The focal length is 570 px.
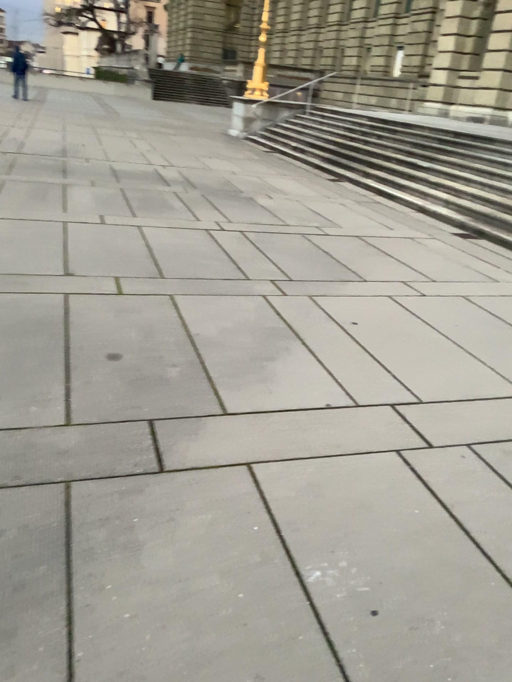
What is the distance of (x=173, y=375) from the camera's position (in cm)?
309

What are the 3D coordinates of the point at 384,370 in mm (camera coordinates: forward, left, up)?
(3484, -795, -227)

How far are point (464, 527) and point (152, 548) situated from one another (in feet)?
3.97

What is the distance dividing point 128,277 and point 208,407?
1961 mm

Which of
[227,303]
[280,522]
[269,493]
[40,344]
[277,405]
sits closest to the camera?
[280,522]

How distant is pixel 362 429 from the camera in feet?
9.29

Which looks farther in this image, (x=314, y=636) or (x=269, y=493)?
(x=269, y=493)

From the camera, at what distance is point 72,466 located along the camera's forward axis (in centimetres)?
229

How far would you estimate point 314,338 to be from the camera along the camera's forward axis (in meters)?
3.81

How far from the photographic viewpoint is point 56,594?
5.65ft

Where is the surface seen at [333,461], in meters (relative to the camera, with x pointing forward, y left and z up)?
(2.56, -0.35, -0.58)

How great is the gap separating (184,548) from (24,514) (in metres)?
0.59

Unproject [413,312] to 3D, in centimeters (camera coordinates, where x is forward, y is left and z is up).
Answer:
(451, -126, 17)

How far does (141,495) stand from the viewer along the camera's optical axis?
2178 mm

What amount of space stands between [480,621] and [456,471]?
32.4 inches

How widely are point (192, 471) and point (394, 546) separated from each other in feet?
2.79

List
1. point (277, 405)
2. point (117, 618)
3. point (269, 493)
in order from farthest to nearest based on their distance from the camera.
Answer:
point (277, 405), point (269, 493), point (117, 618)

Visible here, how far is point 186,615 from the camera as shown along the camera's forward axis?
5.62 feet

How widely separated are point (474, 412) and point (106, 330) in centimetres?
222

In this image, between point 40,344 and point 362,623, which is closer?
point 362,623

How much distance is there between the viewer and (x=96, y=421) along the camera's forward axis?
260cm

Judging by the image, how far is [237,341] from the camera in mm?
3607

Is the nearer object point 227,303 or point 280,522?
point 280,522
